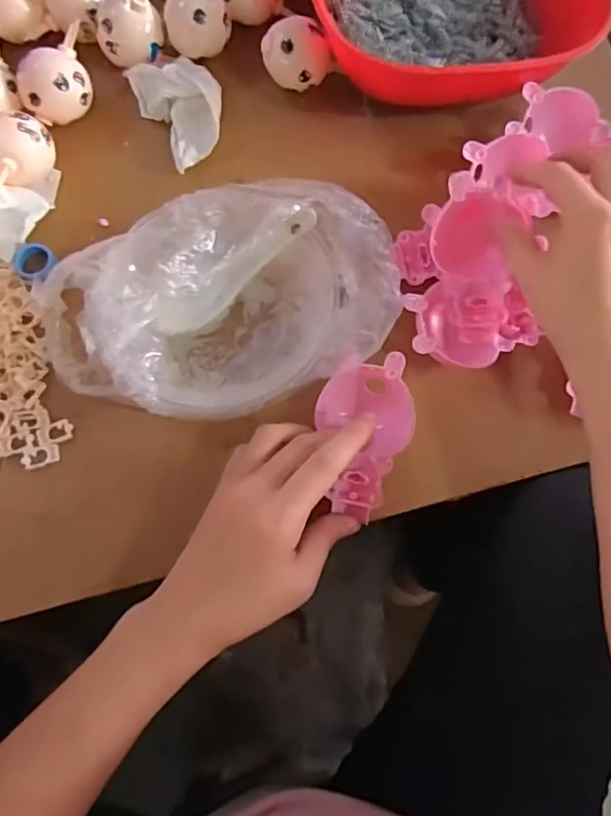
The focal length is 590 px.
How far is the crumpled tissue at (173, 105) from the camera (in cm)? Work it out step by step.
Endpoints: (137, 65), (201, 161)
Actual size ≈ 8.5 cm
Apparent size = √((201 − 137)² + (161 − 65)²) = 115 px
Depth = focal length × actual size ÷ apparent size = 590 × 8.5 ÷ 115 = 43.6 cm
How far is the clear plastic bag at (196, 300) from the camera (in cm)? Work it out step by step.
Endpoints: (54, 371), (388, 230)
Actual size ≈ 23.0 cm
Apparent size = √((388 − 54)² + (371 − 230)²) = 363 px
Depth = focal length × actual size ÷ apparent size = 590 × 23.0 ÷ 363 = 37.4 cm
